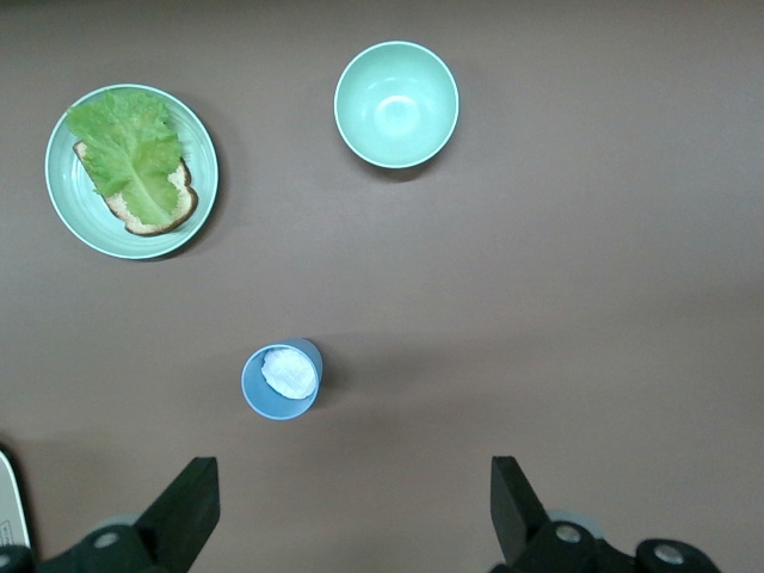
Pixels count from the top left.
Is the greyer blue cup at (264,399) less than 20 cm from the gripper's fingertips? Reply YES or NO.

NO

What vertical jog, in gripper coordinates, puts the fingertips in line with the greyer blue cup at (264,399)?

down 8.5 cm

